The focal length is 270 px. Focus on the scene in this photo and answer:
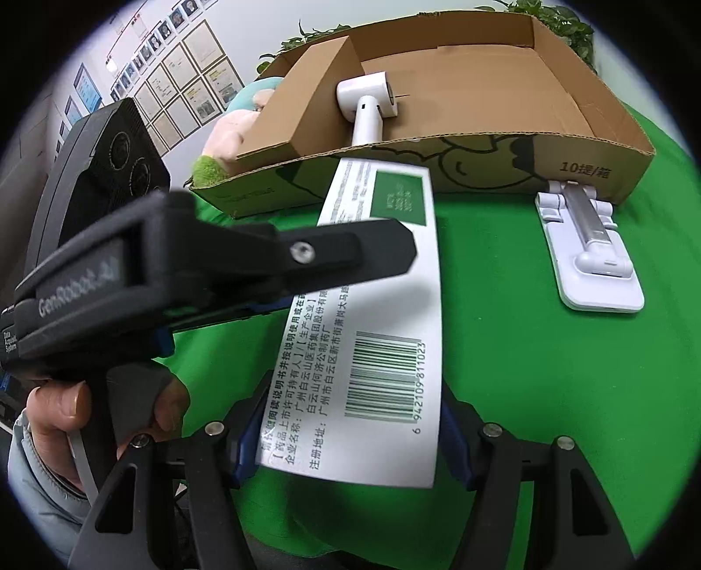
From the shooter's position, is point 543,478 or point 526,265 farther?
point 526,265

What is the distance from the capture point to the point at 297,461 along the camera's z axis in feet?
0.24

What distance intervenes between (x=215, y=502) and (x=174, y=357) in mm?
198

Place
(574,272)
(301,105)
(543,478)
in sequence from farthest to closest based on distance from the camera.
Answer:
(301,105), (574,272), (543,478)

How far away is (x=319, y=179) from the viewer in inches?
7.63

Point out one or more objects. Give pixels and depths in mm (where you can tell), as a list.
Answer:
- cardboard box (587, 171)
- white handheld gadget (370, 108): 201 mm
- medicine box (373, 325): 98 mm
- green cloth (526, 395): 99 mm

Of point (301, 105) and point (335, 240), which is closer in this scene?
point (335, 240)

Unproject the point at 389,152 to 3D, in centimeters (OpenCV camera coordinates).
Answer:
(2.5, -9.8, 15.6)

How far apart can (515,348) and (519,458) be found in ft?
0.23

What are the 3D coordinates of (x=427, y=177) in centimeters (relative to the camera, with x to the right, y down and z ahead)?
(4.5, -7.4, 14.4)

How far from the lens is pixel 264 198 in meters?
0.23

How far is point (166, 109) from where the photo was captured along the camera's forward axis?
109.7cm

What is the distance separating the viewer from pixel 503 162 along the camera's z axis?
139 millimetres

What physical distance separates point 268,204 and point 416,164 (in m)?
0.15

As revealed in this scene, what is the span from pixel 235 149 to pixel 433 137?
0.565ft

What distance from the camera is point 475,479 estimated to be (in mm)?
59

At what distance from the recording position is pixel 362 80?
0.20m

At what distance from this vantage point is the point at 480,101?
7.83 inches
